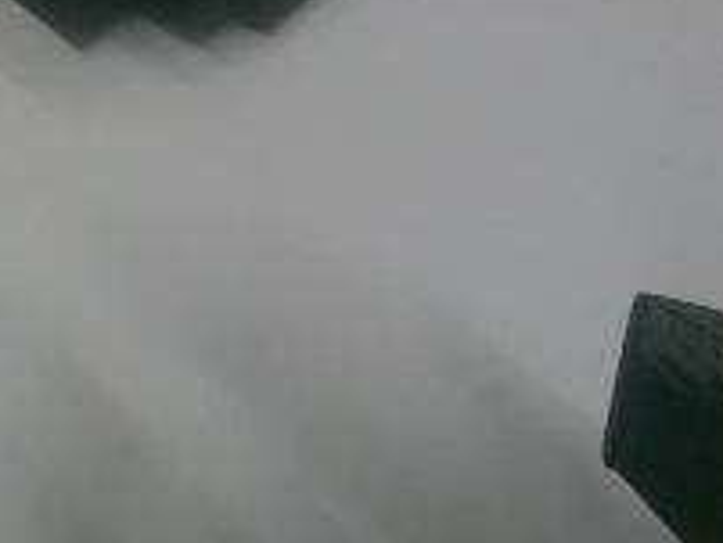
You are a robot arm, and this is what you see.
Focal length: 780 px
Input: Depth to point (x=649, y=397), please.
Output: 3.7 inches.
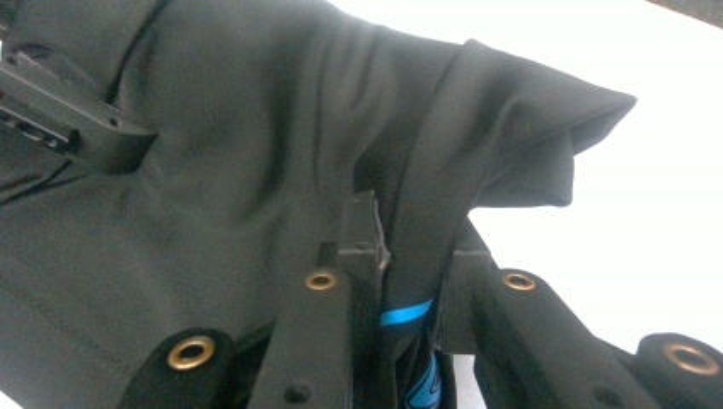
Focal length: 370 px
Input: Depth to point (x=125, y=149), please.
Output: 6.5 inches.
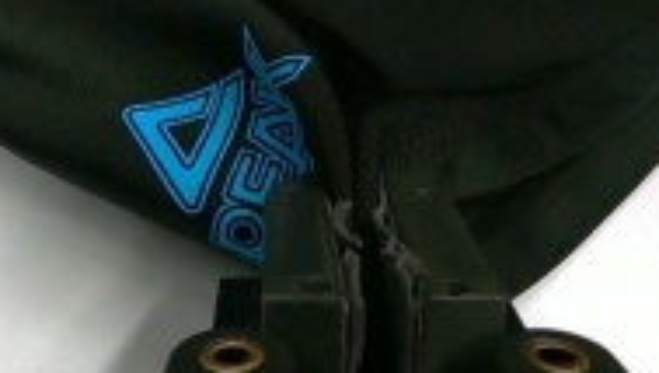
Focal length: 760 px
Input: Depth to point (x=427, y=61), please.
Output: 6.0 inches.
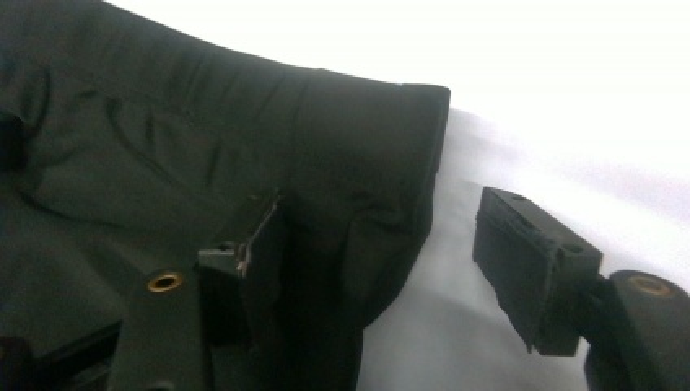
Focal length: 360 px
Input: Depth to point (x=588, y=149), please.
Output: 4.6 inches.
